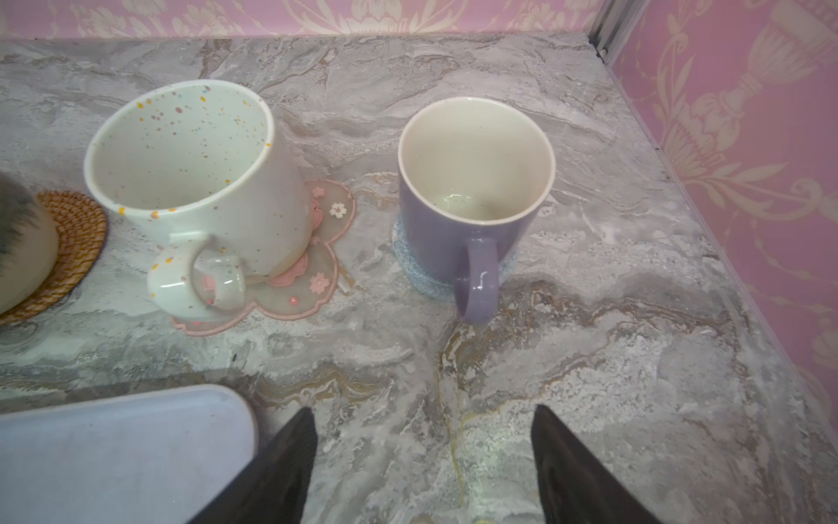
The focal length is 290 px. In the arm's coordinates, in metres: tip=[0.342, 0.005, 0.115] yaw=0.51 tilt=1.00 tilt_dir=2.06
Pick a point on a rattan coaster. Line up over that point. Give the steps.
Rattan coaster: at (77, 213)
Where the gripper would land: (414, 434)
Gap right in the picture ≈ -0.276 m
Gap up in the picture ≈ 0.141 m
Picture right, in the arm's axes = (cos(yaw), sin(yaw)) = (cos(0.51), sin(0.51)) = (0.873, 0.488)
Picture up, in the arm's axes = (-sin(yaw), cos(yaw)) = (-0.488, 0.873)
Move = gap right × picture right + gap up × picture up = -0.276 × (0.873, 0.488) + 0.141 × (-0.488, 0.873) = (-0.310, -0.012) m
Target = tip + move = (0.342, 0.005) + (-0.310, -0.012) = (0.032, -0.007) m
Distance to move = √((-0.310)² + (-0.012)²) = 0.310 m
Lined up already (within 0.02 m)? 0.310 ≥ 0.02, so no
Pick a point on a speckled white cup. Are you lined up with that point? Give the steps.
Speckled white cup: at (187, 160)
Where the gripper would land: (414, 434)
Gap right in the picture ≈ -0.156 m
Gap up in the picture ≈ 0.146 m
Picture right, in the arm's axes = (cos(yaw), sin(yaw)) = (cos(0.51), sin(0.51)) = (0.873, 0.488)
Picture up, in the arm's axes = (-sin(yaw), cos(yaw)) = (-0.488, 0.873)
Move = gap right × picture right + gap up × picture up = -0.156 × (0.873, 0.488) + 0.146 × (-0.488, 0.873) = (-0.207, 0.051) m
Target = tip + move = (0.342, 0.005) + (-0.207, 0.051) = (0.135, 0.056) m
Distance to move = √((-0.207)² + 0.051²) = 0.213 m
Lined up (within 0.02 m)? 0.213 ≥ 0.02, so no
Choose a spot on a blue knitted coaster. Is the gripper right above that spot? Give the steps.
Blue knitted coaster: at (434, 288)
Where the gripper would land: (414, 434)
Gap right in the picture ≈ 0.013 m
Gap up in the picture ≈ 0.089 m
Picture right, in the arm's axes = (cos(yaw), sin(yaw)) = (cos(0.51), sin(0.51)) = (0.873, 0.488)
Picture up, in the arm's axes = (-sin(yaw), cos(yaw)) = (-0.488, 0.873)
Move = gap right × picture right + gap up × picture up = 0.013 × (0.873, 0.488) + 0.089 × (-0.488, 0.873) = (-0.032, 0.084) m
Target = tip + move = (0.342, 0.005) + (-0.032, 0.084) = (0.310, 0.089) m
Distance to move = √((-0.032)² + 0.084²) = 0.090 m
Lined up (within 0.02 m)? 0.090 ≥ 0.02, so no
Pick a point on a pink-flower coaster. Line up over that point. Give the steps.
Pink-flower coaster: at (292, 295)
Where the gripper would land: (414, 434)
Gap right in the picture ≈ -0.092 m
Gap up in the picture ≈ 0.082 m
Picture right, in the arm's axes = (cos(yaw), sin(yaw)) = (cos(0.51), sin(0.51)) = (0.873, 0.488)
Picture up, in the arm's axes = (-sin(yaw), cos(yaw)) = (-0.488, 0.873)
Move = gap right × picture right + gap up × picture up = -0.092 × (0.873, 0.488) + 0.082 × (-0.488, 0.873) = (-0.120, 0.027) m
Target = tip + move = (0.342, 0.005) + (-0.120, 0.027) = (0.222, 0.032) m
Distance to move = √((-0.120)² + 0.027²) = 0.123 m
Lined up already (within 0.02 m)? 0.123 ≥ 0.02, so no
